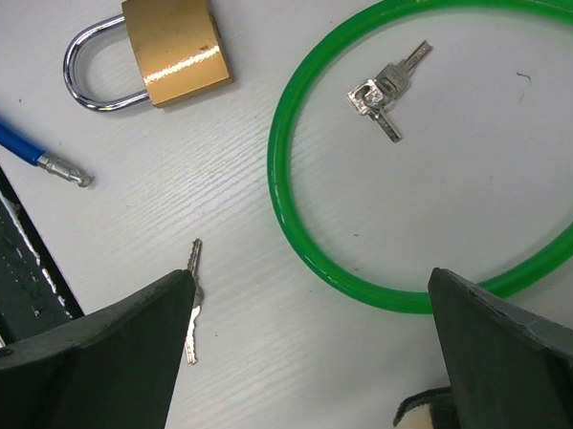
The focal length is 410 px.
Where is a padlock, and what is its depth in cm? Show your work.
Pixel: (172, 29)
Opposite edges: (64, 78), (218, 30)
Span in pixels = √((218 - 64)² + (78 - 30)²) = 161 px
Real span ≈ 10.0 cm
Depth = focal length × real span / span in pixels = 410 × 10.0 / 161 = 25.5 cm
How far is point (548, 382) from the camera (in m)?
0.074
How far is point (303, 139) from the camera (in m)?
0.251
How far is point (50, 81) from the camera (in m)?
0.262
